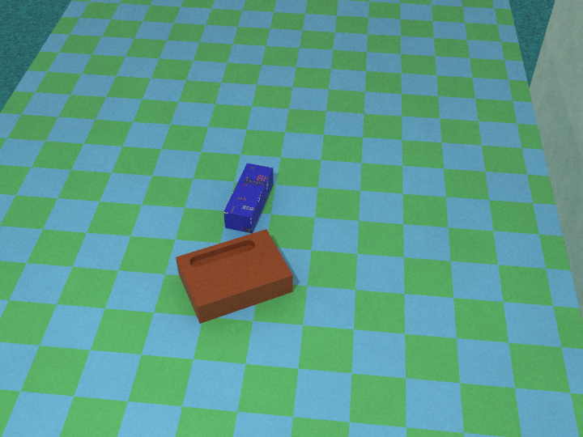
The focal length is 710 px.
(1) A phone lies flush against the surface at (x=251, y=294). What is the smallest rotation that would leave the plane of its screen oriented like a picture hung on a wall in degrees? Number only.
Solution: 1
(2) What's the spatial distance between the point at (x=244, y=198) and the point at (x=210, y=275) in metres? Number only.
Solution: 0.098
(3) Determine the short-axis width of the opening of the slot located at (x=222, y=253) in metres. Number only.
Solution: 0.013
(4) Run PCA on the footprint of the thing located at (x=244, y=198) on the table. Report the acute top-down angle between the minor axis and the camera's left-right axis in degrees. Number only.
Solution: 15
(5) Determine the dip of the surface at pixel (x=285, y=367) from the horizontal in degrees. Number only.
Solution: 0
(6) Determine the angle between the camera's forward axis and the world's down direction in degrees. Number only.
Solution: 44
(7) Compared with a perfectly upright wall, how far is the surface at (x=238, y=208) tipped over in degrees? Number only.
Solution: 90
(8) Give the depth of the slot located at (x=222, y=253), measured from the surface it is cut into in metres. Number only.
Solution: 0.007
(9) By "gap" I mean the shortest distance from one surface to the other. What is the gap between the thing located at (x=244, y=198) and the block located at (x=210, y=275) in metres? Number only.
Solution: 0.019
